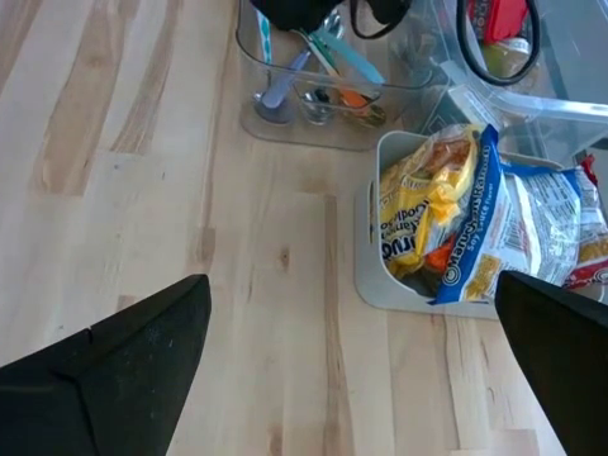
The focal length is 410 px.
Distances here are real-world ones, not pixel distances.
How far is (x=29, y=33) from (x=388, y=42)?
38.5 centimetres

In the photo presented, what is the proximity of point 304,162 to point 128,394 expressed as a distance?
1.158 feet

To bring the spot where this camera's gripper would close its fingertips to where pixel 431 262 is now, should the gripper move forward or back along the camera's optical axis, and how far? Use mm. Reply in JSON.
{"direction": "forward", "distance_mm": 198}

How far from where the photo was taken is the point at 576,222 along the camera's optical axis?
1.014ft

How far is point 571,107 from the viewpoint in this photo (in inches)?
11.78

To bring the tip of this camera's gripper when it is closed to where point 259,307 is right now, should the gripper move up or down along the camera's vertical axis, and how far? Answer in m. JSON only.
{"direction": "down", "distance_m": 0.047}

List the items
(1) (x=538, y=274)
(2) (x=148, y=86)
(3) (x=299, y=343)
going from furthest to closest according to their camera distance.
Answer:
1. (2) (x=148, y=86)
2. (3) (x=299, y=343)
3. (1) (x=538, y=274)

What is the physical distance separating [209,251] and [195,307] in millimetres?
262

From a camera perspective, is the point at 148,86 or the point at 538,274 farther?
the point at 148,86

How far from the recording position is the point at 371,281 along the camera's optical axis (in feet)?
1.083

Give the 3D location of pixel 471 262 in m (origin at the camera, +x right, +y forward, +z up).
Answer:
(0.119, 0.287, -0.025)

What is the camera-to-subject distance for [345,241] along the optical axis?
383 mm

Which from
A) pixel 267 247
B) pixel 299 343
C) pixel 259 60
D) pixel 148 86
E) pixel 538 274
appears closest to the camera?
pixel 538 274

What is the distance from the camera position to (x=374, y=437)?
318mm

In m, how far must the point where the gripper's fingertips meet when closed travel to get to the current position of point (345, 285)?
0.260

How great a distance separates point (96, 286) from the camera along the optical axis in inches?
12.70

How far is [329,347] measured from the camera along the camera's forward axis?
34.0 centimetres

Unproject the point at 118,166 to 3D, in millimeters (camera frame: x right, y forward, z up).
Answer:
(-161, 367, 54)

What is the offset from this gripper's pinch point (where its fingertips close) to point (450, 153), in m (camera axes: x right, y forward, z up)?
(0.096, 0.201, 0.075)

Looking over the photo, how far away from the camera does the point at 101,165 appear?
364 millimetres

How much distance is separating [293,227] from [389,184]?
0.318 ft

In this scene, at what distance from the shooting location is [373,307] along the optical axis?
362mm

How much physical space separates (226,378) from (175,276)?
0.294 feet

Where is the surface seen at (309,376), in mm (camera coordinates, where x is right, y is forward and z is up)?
(5, 327, -118)

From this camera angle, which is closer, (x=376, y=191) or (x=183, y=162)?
(x=376, y=191)

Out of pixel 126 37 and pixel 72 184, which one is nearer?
pixel 72 184

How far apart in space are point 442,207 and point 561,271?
4.28 inches
